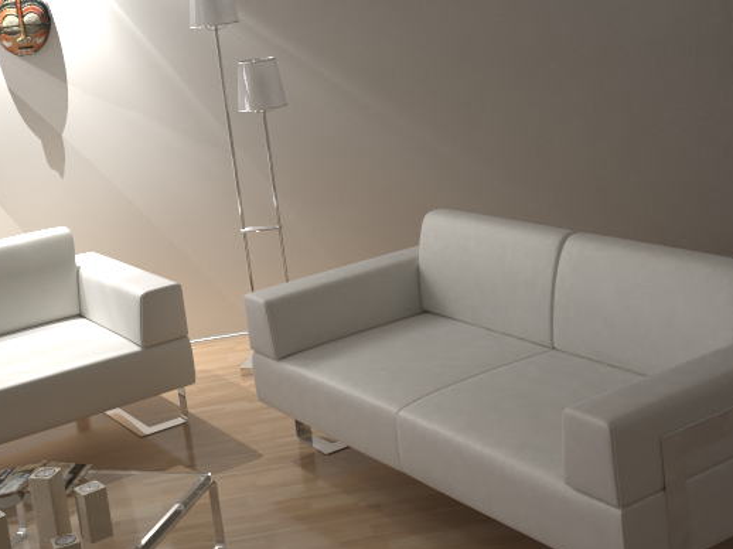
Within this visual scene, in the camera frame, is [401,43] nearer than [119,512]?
No

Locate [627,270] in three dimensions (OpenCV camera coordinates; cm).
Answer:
(75, -2, 365)

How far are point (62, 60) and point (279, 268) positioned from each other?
138 cm

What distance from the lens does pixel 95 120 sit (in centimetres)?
550

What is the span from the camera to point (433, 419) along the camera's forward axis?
139 inches

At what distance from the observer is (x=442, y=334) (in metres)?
4.18

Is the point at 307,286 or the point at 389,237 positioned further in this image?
the point at 389,237

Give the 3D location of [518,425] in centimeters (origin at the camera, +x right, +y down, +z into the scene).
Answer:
(40, 39, 338)

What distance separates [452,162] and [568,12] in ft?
2.89

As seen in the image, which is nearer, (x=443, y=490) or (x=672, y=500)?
(x=672, y=500)

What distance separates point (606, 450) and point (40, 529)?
1.51 metres

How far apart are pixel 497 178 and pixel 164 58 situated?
1649mm

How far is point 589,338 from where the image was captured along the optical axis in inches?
149

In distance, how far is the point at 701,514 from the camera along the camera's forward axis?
305 centimetres

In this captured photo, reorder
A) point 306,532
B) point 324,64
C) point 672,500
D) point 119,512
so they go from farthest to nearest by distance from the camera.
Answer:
point 324,64 > point 306,532 > point 119,512 > point 672,500

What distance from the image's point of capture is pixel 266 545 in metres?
3.77

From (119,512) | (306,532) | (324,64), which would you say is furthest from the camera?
(324,64)

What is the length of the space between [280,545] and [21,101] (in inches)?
103

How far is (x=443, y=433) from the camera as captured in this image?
345 cm

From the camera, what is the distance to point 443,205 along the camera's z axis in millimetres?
5839

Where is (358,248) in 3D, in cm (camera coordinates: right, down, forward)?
(-4, -13, 583)

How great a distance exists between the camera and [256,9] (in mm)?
5491

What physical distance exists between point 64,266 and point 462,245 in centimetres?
168
